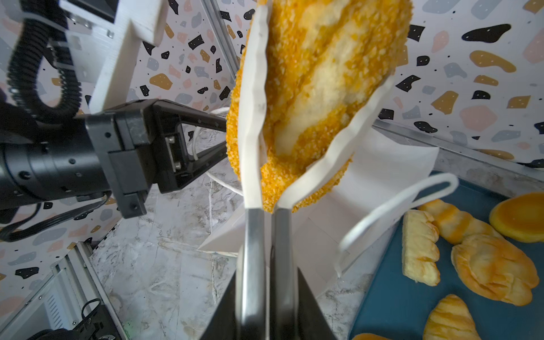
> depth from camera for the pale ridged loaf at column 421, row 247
12.1 inches
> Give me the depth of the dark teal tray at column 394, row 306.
12.7 inches
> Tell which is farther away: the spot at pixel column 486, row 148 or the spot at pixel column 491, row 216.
the spot at pixel column 486, row 148
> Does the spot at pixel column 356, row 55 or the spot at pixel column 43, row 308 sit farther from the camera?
the spot at pixel column 43, row 308
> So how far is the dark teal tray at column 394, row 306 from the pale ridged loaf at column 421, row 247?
4.2 inches
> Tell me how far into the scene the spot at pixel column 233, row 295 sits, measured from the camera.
2.8 inches
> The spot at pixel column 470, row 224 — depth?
12.6 inches
